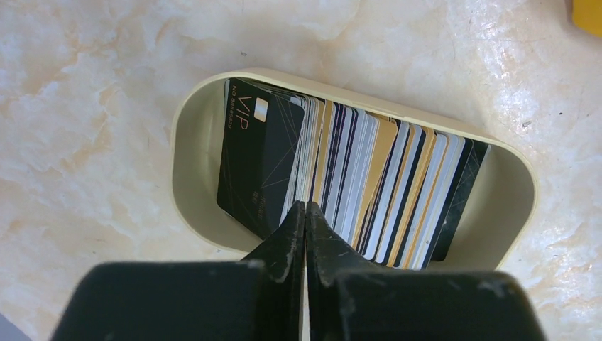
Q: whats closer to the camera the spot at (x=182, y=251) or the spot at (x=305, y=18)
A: The spot at (x=305, y=18) is closer.
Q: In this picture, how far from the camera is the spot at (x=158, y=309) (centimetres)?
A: 3.1 centimeters, roughly.
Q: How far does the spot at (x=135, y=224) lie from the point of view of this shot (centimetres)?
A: The depth is 22.5 centimeters.
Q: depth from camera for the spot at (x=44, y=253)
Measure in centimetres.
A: 24.3 centimeters or so.
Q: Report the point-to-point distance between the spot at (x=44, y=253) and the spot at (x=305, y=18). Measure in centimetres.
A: Roughly 26.9 centimeters.
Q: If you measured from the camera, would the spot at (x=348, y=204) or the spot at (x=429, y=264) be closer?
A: The spot at (x=348, y=204) is in front.
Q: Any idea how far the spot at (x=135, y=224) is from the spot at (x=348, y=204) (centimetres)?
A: Around 16.3 centimeters, point to point.
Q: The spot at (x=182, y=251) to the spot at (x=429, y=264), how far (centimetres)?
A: Best guess: 17.5 centimeters.
